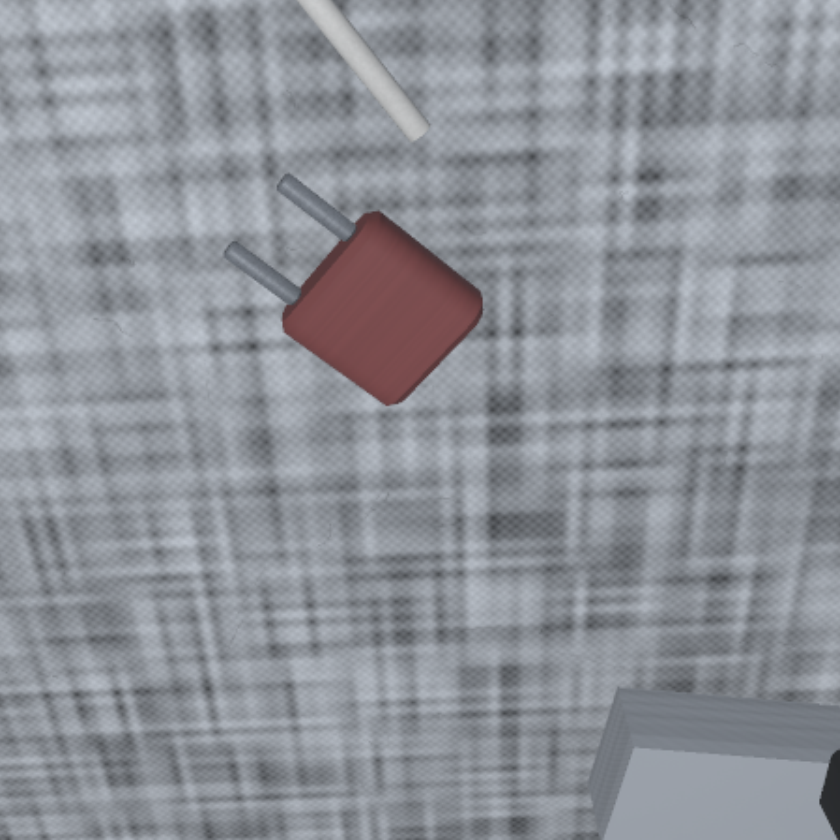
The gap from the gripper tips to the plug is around 12.6 cm.
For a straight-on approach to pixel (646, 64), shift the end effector 6.3 cm to the right and 4.8 cm up.
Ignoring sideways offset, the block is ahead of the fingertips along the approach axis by 12.4 cm.
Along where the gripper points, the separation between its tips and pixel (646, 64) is 13.7 cm.
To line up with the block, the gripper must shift right.
